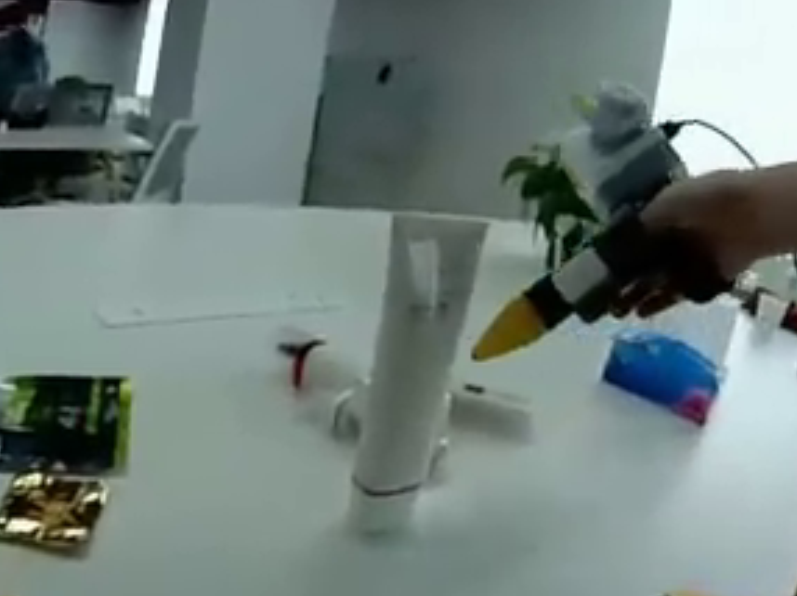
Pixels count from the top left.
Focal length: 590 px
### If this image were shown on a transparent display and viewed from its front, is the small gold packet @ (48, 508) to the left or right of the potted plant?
left

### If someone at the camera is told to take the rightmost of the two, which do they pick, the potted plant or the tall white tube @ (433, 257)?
the potted plant

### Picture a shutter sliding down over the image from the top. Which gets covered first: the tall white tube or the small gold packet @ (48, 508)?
the tall white tube

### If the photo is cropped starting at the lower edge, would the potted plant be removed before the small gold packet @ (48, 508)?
no

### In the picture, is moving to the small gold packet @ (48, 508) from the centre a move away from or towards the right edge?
away from

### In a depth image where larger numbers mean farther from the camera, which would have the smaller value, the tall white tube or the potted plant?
the tall white tube

